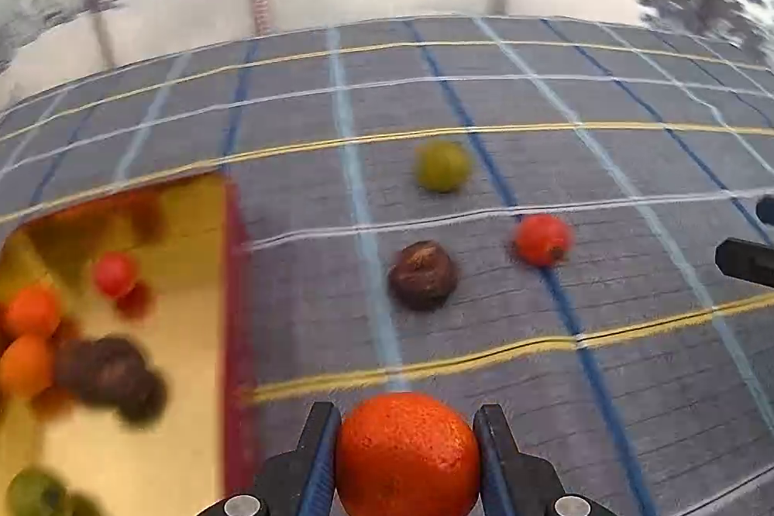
> If the image is revealed gradually from the bottom up, which of the green fruit at column 442, row 164 or the dark brown fruit at column 425, row 273 appears last?
the green fruit
> If a level laser beam moves upward across the image from its bottom, which of the dark brown fruit at column 425, row 273 or the green fruit at column 442, row 164 does it cross first?
the dark brown fruit
